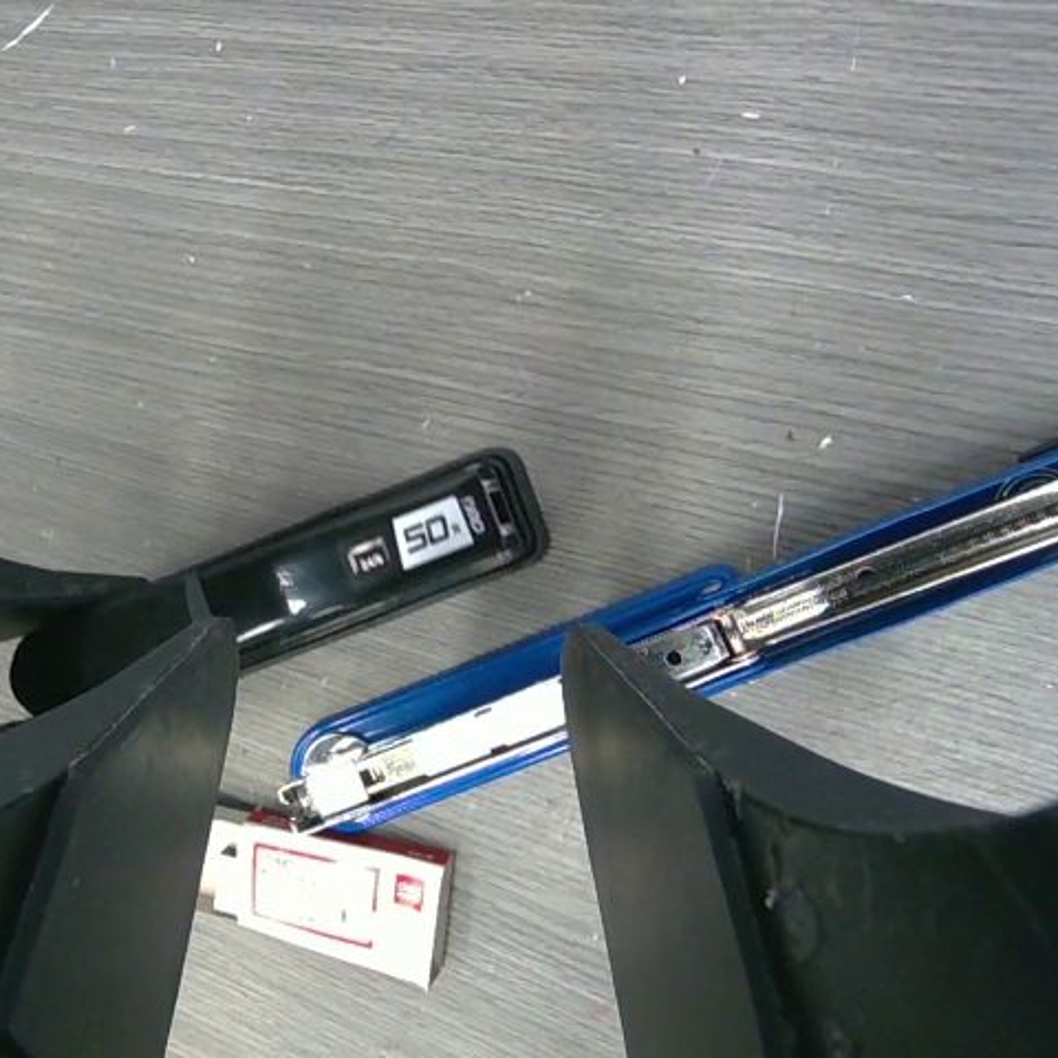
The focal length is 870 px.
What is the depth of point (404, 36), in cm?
26.6
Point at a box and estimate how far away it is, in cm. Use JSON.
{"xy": [344, 893], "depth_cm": 27.2}
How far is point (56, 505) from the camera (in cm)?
32.0
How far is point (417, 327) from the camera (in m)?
0.268
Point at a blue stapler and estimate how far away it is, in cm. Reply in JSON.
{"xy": [708, 642], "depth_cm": 21.8}
